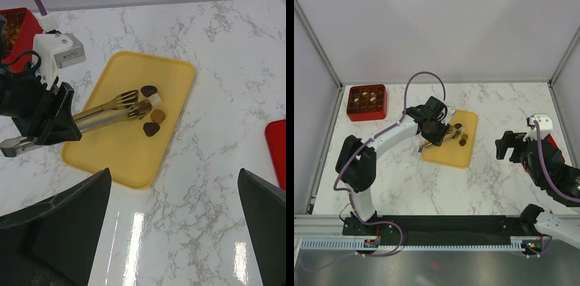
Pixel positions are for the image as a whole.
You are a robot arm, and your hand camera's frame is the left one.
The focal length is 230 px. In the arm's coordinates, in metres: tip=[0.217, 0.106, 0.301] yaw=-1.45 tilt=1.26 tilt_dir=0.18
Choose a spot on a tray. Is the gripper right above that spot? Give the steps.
Tray: pixel (121, 152)
Going straight down, the gripper lands at: (204, 216)
Gap right in the picture ≈ -0.164 m
Gap up in the picture ≈ 0.131 m
Picture right, in the arm's axes = (cos(yaw), sin(yaw)) = (cos(-1.45), sin(-1.45)) = (0.121, -0.993)
Picture up, in the arm's axes = (-sin(yaw), cos(yaw)) = (0.993, 0.121)
Move = gap right × picture right + gap up × picture up = -0.164 × (0.121, -0.993) + 0.131 × (0.993, 0.121) = (0.110, 0.179) m
New position = tip + move = (0.217, 0.106) + (0.110, 0.179) = (0.327, 0.285) m
Distance to move = √(0.110² + 0.179²) = 0.210 m
Lined up (within 0.02 m)? 0.210 ≥ 0.02, so no
